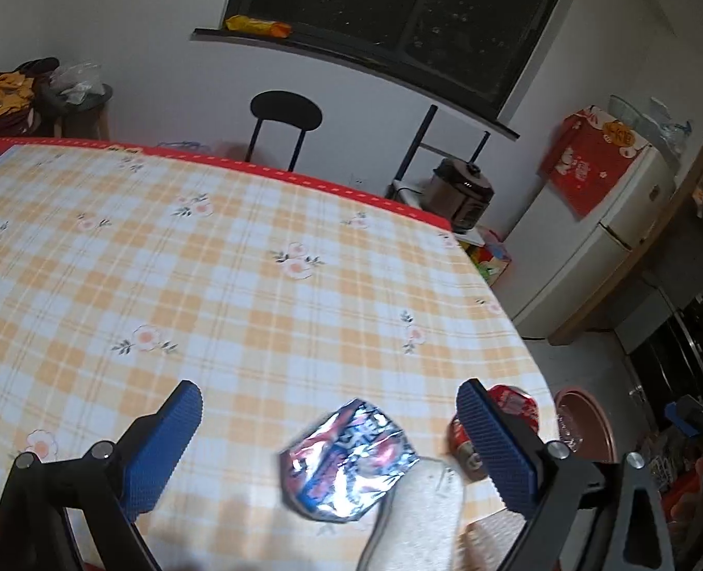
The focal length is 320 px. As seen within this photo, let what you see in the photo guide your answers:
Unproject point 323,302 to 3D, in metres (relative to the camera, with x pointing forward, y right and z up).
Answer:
(0.396, -0.034, -0.021)

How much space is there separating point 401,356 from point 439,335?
0.262ft

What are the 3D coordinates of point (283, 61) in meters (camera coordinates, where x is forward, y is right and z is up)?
(1.015, -0.252, 0.888)

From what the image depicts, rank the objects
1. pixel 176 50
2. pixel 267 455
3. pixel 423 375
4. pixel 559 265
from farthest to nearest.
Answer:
pixel 559 265 → pixel 176 50 → pixel 423 375 → pixel 267 455

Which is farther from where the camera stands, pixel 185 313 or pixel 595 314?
pixel 595 314

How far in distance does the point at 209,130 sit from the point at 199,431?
1.305m

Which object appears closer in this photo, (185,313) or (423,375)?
(185,313)

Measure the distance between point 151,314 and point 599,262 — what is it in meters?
1.863

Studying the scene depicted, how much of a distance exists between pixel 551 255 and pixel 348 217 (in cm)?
140.6

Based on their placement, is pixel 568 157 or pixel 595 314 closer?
pixel 568 157

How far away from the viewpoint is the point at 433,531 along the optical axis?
223 millimetres

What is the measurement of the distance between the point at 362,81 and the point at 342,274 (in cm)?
109.9

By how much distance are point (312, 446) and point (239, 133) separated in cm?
133.1

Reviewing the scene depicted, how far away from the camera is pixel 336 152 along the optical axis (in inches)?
54.91

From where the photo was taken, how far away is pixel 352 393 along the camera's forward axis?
0.323 m

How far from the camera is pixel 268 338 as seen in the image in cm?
33.2

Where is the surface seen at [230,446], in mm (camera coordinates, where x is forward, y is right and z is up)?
(240, -104, -142)

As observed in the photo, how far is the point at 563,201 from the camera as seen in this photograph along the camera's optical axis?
1389 millimetres

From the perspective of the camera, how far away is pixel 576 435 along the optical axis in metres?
0.533

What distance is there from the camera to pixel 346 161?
1442 millimetres

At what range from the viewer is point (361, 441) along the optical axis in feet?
0.851

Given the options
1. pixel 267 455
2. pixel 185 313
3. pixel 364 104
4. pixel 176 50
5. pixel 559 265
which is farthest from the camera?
pixel 559 265

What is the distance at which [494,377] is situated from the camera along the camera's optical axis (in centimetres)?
39.6
